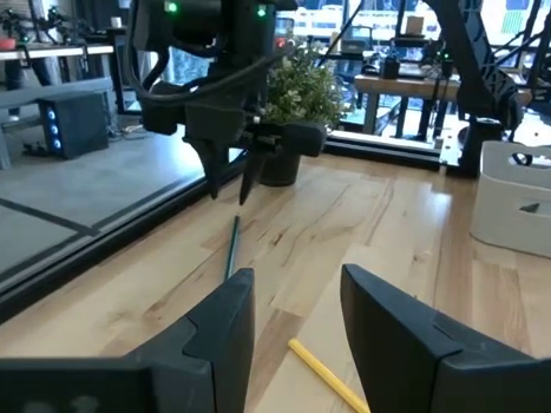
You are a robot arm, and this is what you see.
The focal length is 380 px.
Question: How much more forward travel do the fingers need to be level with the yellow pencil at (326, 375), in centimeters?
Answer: 12.8

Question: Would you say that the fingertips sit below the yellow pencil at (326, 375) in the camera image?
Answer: no

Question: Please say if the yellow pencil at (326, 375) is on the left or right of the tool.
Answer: right

